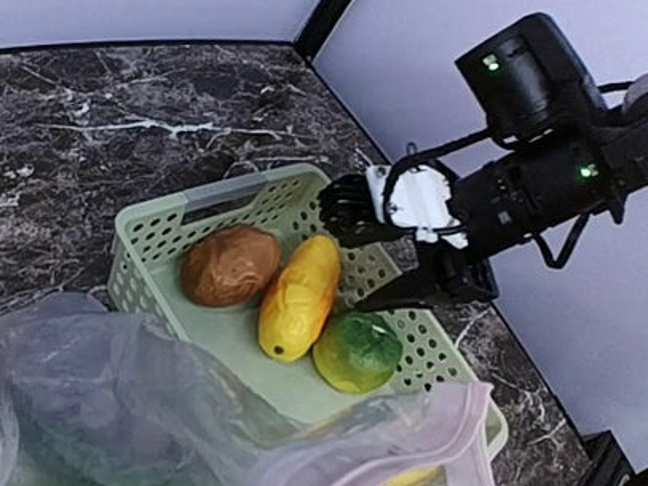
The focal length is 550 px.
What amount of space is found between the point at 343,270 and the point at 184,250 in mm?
144

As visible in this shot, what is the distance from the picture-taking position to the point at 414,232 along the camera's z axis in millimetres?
349

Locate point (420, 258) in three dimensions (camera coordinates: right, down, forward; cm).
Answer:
(6.3, 1.0, 35.7)

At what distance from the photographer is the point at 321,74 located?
33.52 inches

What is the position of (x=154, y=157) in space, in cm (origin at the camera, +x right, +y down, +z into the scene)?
(-16.5, -8.4, 51.2)

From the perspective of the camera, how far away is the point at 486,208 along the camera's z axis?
1.125 ft

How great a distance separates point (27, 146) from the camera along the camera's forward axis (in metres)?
0.44

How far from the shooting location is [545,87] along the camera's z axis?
0.30m

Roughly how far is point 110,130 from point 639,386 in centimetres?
68.9

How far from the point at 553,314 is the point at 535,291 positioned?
0.04 m

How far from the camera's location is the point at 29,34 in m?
0.52

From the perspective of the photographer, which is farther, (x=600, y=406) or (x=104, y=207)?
(x=600, y=406)

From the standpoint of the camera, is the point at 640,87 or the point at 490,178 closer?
the point at 640,87

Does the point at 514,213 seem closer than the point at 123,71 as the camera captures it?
Yes

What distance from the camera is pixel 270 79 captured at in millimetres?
702

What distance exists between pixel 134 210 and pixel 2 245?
0.12 metres

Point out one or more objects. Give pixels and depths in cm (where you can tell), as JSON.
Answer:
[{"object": "bag", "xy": [101, 400]}, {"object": "zipper strip", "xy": [372, 464]}, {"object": "basket", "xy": [221, 189], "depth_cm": 41.1}]

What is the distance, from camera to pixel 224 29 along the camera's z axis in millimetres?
714
